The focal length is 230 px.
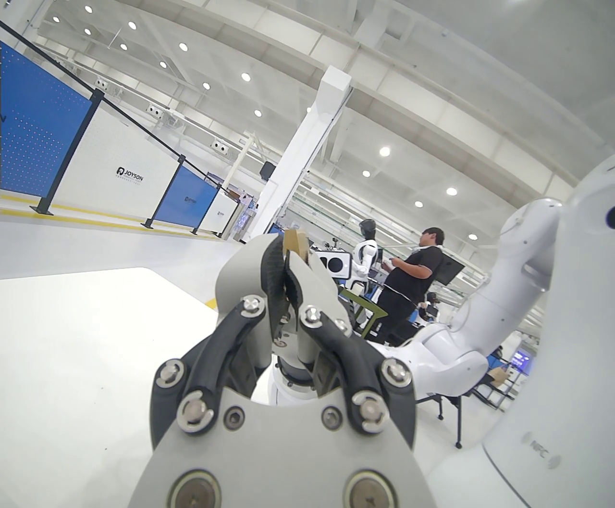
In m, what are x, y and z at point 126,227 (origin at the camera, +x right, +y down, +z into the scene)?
(-1.936, -0.345, 2.629)

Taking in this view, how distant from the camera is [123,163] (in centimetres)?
242.9

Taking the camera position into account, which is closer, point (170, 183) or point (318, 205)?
point (170, 183)

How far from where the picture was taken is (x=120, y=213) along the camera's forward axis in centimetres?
279.2

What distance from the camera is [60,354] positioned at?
290mm

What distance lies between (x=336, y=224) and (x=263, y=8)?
14.364 ft

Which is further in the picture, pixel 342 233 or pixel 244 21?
pixel 342 233

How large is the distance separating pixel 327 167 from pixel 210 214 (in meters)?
3.208

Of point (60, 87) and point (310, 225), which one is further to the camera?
point (310, 225)

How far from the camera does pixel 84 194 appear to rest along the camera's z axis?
2.214 meters

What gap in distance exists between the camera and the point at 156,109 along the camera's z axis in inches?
220.05

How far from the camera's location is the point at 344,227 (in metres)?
5.990

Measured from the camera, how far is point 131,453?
0.239 metres

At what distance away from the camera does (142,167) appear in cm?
270.3

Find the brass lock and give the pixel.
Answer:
(296, 239)

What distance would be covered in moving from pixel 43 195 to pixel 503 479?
2.932 m

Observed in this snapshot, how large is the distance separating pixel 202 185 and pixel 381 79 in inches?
132.73

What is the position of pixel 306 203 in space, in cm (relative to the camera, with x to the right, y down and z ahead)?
(38.4, -139.3, 595.0)
